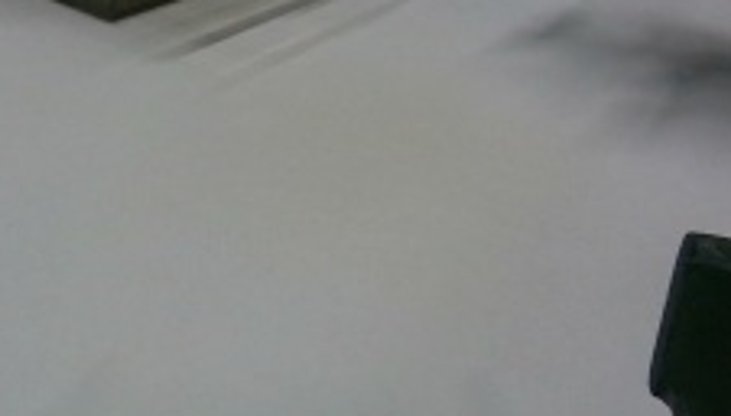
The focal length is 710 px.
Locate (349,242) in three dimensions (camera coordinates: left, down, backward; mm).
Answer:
(7, 12, -250)

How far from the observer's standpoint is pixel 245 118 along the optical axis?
0.311m

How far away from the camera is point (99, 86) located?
0.315 m

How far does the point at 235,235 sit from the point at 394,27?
0.745 feet

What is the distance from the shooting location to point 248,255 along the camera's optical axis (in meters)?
0.234

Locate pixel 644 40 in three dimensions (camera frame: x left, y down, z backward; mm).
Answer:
(-164, -100, -462)

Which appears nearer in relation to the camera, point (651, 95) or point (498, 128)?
point (498, 128)

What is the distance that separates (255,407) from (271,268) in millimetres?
58

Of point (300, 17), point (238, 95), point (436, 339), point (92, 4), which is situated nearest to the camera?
point (436, 339)

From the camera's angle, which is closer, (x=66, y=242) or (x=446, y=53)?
(x=66, y=242)

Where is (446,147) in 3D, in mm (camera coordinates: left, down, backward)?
(-33, -26, -316)

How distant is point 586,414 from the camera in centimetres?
20.4

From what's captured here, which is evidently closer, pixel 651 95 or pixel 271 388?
pixel 271 388

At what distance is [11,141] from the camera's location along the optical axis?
0.874 feet

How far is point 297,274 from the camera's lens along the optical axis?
231 mm

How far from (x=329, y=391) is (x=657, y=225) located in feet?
0.527

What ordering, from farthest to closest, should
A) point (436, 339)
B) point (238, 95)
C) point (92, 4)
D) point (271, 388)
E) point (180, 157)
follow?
1. point (92, 4)
2. point (238, 95)
3. point (180, 157)
4. point (436, 339)
5. point (271, 388)

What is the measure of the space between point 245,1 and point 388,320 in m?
0.276

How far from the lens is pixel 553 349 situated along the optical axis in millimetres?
223

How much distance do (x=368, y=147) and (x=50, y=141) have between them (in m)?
0.133

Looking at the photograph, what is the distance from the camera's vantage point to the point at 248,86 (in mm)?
337

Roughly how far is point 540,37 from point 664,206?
0.570ft

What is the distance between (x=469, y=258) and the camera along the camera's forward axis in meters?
0.253
